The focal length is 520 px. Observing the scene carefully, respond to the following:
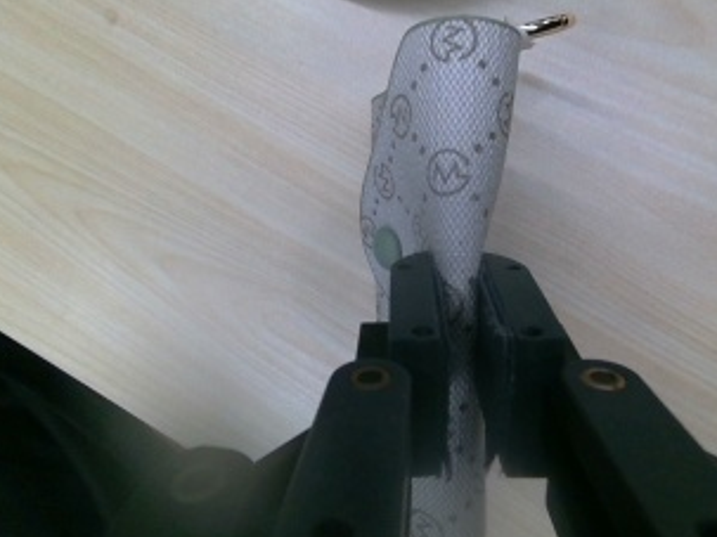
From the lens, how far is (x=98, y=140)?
224mm

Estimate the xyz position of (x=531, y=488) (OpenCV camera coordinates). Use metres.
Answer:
(0.069, 0.088, 0.200)

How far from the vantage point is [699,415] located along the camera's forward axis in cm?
17.9

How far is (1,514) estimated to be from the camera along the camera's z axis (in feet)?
0.96

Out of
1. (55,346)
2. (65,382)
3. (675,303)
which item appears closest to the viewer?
(675,303)

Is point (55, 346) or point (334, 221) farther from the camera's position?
point (55, 346)

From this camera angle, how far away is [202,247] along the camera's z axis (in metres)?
0.22

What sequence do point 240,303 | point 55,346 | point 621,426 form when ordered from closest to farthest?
point 621,426, point 240,303, point 55,346

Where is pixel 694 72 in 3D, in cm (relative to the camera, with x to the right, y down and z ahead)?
(11.3, -6.6, 16.2)

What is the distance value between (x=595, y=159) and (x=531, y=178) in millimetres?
23

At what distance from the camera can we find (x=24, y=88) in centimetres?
22.9

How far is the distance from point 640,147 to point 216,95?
0.16m

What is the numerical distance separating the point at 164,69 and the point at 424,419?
18.9 centimetres

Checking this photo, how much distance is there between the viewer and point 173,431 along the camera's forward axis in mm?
237

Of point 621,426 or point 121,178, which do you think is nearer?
point 621,426

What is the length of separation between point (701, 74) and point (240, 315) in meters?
0.19

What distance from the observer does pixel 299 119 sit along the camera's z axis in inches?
7.87

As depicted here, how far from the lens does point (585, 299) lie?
0.18 metres

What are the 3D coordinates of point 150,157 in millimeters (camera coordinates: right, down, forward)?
(-85, -46, 219)

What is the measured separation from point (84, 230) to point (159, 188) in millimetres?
42

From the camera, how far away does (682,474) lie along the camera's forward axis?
0.05 m

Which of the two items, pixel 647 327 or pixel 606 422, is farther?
pixel 647 327

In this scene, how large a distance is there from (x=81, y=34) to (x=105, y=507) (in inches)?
9.44
